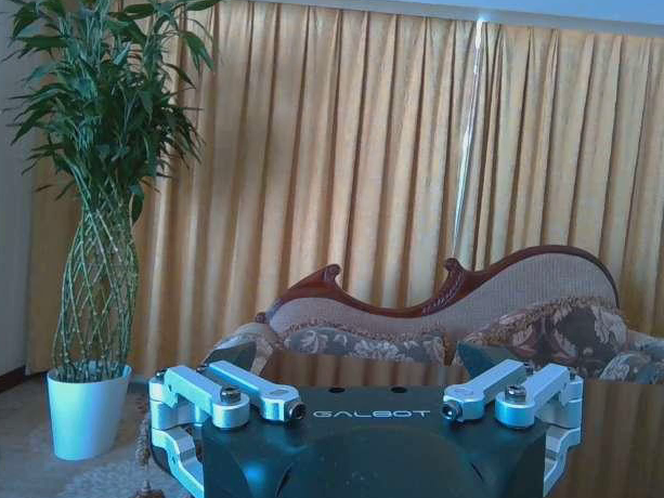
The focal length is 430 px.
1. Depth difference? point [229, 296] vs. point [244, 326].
~0.63 meters.
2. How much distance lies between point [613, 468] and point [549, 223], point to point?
~2.30 meters.
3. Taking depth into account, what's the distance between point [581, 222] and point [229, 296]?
~2.16 meters.
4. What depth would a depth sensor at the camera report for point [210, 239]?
~2.53 meters.
